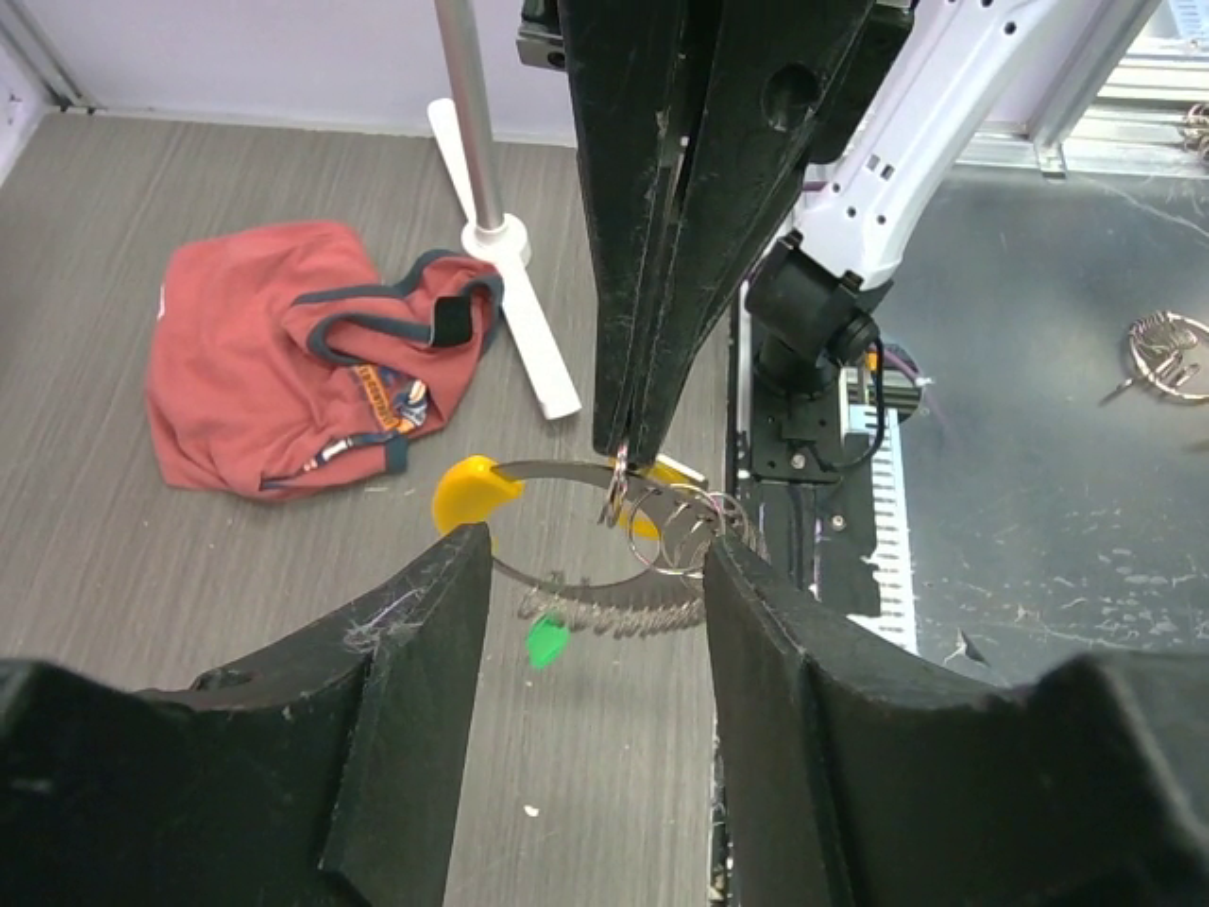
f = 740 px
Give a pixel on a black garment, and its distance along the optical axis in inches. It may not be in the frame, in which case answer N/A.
N/A

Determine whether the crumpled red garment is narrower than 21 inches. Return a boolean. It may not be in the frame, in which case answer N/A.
true

